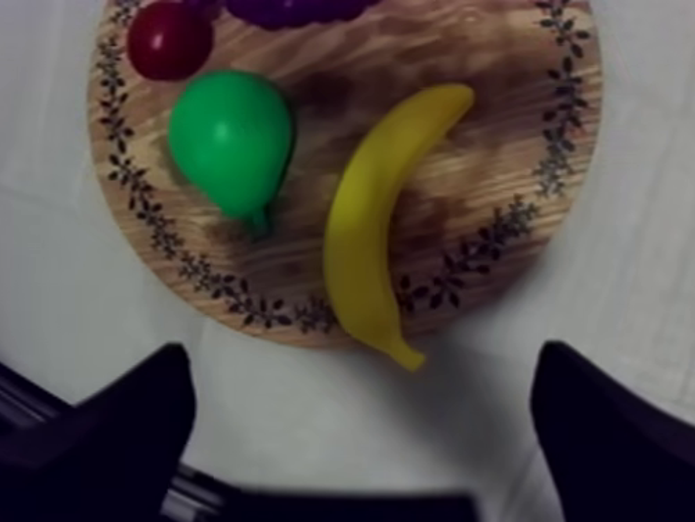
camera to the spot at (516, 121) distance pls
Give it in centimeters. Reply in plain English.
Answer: Roughly 26.8 cm.
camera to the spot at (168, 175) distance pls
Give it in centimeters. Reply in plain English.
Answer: Roughly 30.7 cm.
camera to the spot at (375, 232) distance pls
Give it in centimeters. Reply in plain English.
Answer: Roughly 26.0 cm.
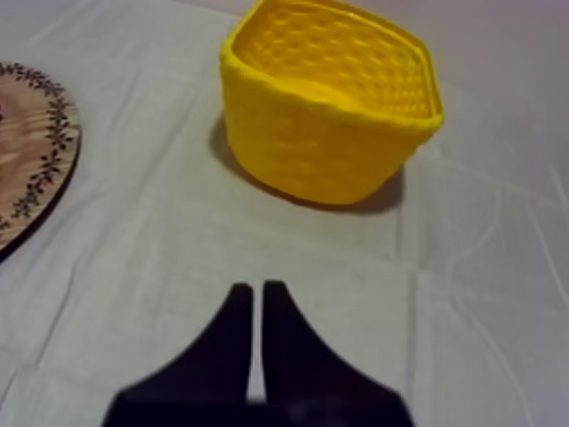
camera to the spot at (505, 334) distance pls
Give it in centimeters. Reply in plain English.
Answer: Roughly 33.2 cm.
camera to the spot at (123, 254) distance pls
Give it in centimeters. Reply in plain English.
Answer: Roughly 29.8 cm.
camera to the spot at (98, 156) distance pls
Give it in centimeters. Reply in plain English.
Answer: Roughly 35.3 cm.
